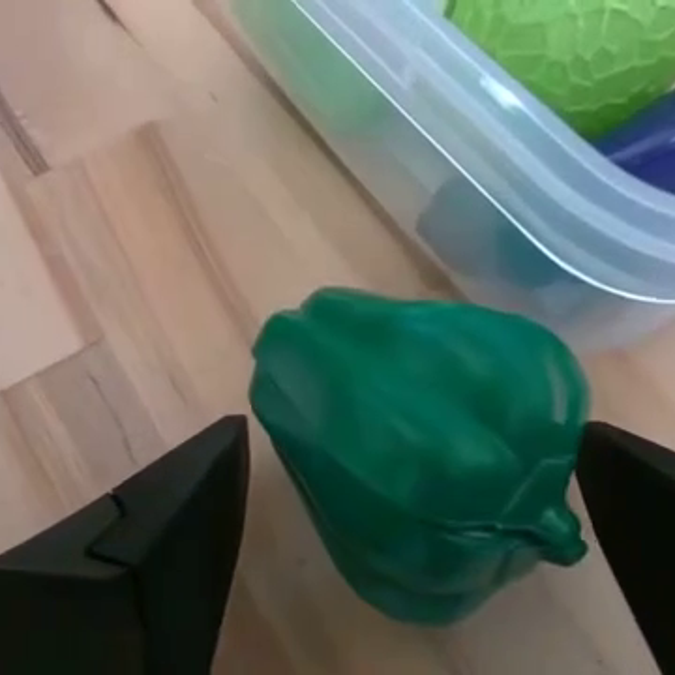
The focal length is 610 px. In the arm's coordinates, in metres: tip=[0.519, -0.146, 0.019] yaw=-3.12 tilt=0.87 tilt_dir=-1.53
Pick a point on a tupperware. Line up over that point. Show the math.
Tupperware: pixel (567, 244)
Spot straight below the gripper: (410, 446)
Error right in the image ≈ 0.016 m
Error up in the image ≈ 0.008 m
Image right, in the arm's axes = (cos(yaw), sin(yaw)) = (cos(-3.12), sin(-3.12)) = (-1.000, -0.022)
Image up, in the arm's axes = (-sin(yaw), cos(yaw)) = (0.022, -1.000)
Move = error right · image right + error up · image up = 0.016 · (-1.000, -0.022) + 0.008 · (0.022, -1.000) = (-0.016, -0.008) m
New position = tip + move = (0.519, -0.146) + (-0.016, -0.008) = (0.503, -0.154) m
Distance to move = √((-0.016)² + (-0.008)²) = 0.018 m
Already lined up (within 0.02 m)? 0.018 < 0.02, so yes
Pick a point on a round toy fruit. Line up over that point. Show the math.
Round toy fruit: pixel (595, 53)
Spot straight below the gripper: (410, 446)
Error right in the image ≈ 0.037 m
Error up in the image ≈ 0.068 m
Image right, in the arm's axes = (cos(yaw), sin(yaw)) = (cos(-3.12), sin(-3.12)) = (-1.000, -0.022)
Image up, in the arm's axes = (-sin(yaw), cos(yaw)) = (0.022, -1.000)
Move = error right · image right + error up · image up = 0.037 · (-1.000, -0.022) + 0.068 · (0.022, -1.000) = (-0.036, -0.069) m
New position = tip + move = (0.519, -0.146) + (-0.036, -0.069) = (0.483, -0.215) m
Distance to move = √((-0.036)² + (-0.069)²) = 0.078 m
Already lined up (within 0.02 m)? 0.078 ≥ 0.02, so no
